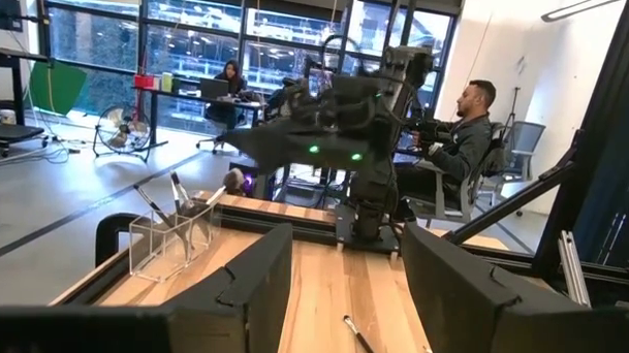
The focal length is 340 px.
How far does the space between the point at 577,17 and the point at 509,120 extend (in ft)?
3.777

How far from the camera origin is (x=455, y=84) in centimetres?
396.4

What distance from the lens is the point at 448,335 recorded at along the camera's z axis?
76 mm

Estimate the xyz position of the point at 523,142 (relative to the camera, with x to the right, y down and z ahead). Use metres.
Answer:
(2.255, -0.362, 3.560)

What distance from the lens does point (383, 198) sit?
0.625 meters

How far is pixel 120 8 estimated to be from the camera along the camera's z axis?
13.945 ft

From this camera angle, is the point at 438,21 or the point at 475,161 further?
the point at 438,21

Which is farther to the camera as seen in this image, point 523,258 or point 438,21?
point 438,21

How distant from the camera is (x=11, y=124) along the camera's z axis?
351.6 cm

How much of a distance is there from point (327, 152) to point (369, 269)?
252mm

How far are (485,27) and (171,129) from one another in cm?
399.5

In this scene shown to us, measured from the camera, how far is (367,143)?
46.0 centimetres

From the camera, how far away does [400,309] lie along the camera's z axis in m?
0.490

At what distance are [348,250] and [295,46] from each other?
405.5 centimetres

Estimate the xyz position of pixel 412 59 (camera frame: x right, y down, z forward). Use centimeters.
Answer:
(17.3, -20.6, 58.9)

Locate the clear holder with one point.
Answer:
[173,239]

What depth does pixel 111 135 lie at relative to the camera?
3752 mm

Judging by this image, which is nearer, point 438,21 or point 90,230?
point 90,230
